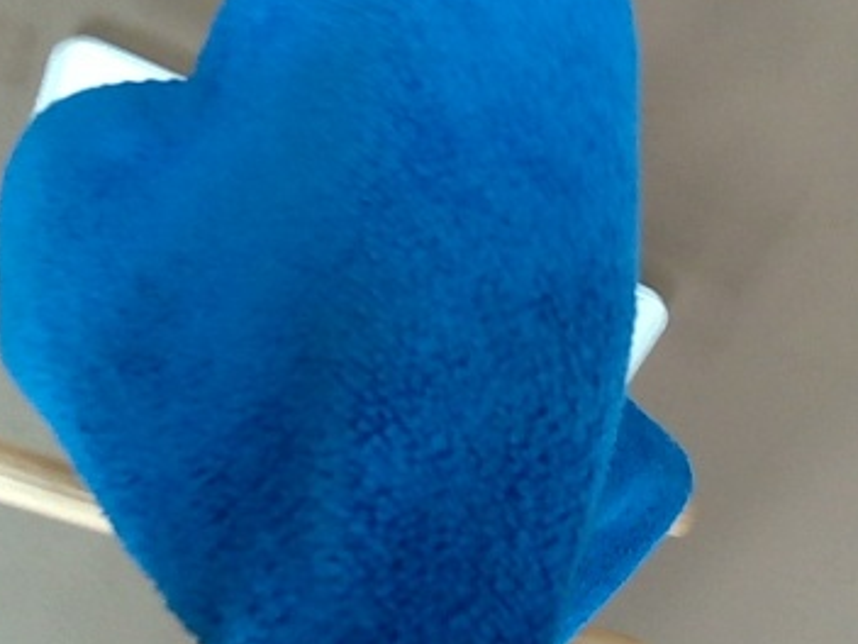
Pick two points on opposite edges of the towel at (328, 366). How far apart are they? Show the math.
True size ≈ 10.6 cm
Endpoints: (117, 533), (638, 123)
Size in pixels = √((638 − 117)² + (533 − 123)²) = 663 px
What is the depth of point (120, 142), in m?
0.151
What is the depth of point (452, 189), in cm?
14.6
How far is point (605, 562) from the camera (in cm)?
20.3
